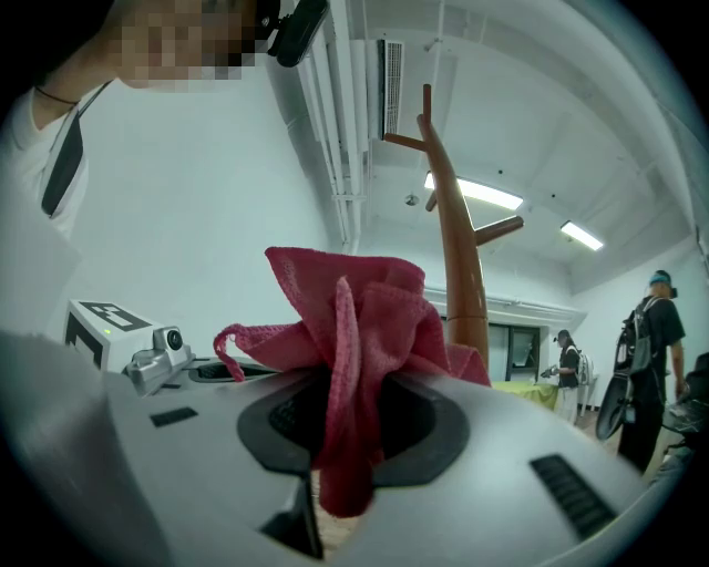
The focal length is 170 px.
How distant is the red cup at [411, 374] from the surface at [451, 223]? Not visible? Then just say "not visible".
not visible
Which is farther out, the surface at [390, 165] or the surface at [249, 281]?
the surface at [390, 165]
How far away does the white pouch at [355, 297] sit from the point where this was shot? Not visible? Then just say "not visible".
not visible
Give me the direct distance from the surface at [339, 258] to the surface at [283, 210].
around 62.6 inches
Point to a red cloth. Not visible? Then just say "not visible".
[349, 316]
